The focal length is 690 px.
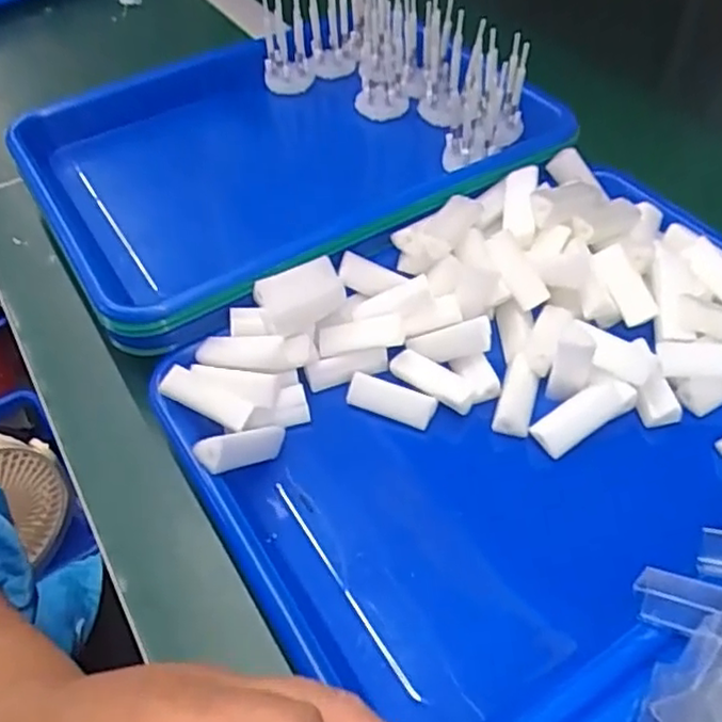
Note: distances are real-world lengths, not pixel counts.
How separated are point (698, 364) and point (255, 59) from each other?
1.285 ft

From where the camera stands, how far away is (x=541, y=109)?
0.490m

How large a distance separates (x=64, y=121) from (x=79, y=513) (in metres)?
0.408

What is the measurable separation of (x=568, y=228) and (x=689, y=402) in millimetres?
116

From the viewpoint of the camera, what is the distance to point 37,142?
480mm

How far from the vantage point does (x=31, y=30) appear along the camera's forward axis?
0.633m

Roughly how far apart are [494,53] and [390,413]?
251 millimetres

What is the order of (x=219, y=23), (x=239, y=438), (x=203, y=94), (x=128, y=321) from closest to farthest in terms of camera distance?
(x=239, y=438)
(x=128, y=321)
(x=203, y=94)
(x=219, y=23)

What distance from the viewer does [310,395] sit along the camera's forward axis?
0.379 meters

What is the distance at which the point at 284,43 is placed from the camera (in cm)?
53.1

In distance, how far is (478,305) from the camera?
1.311 ft

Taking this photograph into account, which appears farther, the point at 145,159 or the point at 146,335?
the point at 145,159

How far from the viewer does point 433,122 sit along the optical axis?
0.509m

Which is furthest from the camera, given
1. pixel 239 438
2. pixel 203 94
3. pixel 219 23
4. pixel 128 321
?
pixel 219 23

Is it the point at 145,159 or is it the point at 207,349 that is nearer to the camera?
the point at 207,349

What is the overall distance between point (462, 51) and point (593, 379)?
10.80 inches

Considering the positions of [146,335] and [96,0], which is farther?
[96,0]

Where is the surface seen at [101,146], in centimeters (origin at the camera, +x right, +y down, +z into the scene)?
(-19.9, -16.4, 52.6)

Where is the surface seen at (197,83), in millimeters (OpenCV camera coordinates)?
(-125, -212, 526)

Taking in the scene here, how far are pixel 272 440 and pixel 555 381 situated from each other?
15.1 centimetres

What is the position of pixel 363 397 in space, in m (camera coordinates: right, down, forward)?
(0.001, 0.019, 0.371)

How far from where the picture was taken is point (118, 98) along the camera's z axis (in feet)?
1.678

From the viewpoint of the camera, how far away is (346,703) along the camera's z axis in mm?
203
